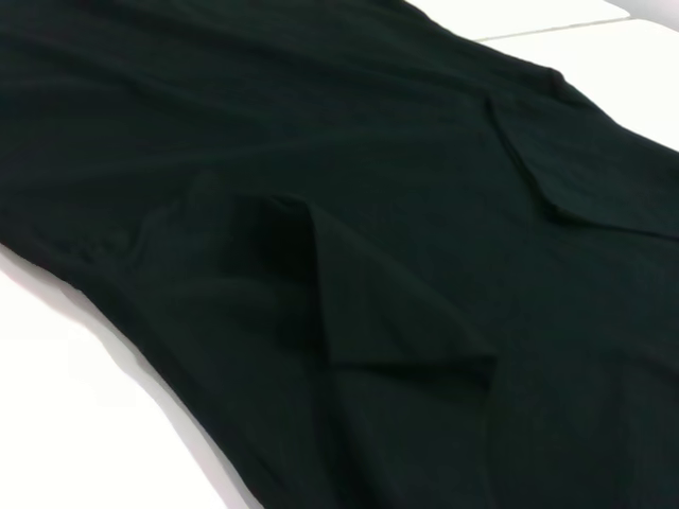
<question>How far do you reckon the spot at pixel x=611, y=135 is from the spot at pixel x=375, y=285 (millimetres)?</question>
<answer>Approximately 315 millimetres.</answer>
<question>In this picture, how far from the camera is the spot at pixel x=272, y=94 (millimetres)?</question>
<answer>Approximately 469 millimetres.</answer>
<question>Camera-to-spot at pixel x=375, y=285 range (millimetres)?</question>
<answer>Approximately 323 millimetres.</answer>
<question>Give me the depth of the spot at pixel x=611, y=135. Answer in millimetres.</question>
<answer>Approximately 532 millimetres.</answer>
